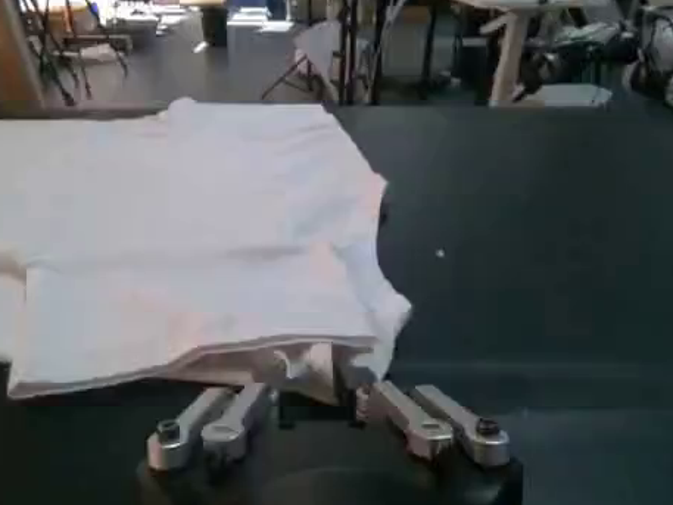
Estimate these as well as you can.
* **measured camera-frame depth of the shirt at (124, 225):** 349 millimeters
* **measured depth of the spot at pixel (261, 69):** 4021 millimeters
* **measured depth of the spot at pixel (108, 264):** 307 millimeters
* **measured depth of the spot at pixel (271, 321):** 247 millimeters
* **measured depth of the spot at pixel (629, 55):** 1291 millimeters
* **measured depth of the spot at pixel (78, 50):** 4064 millimeters
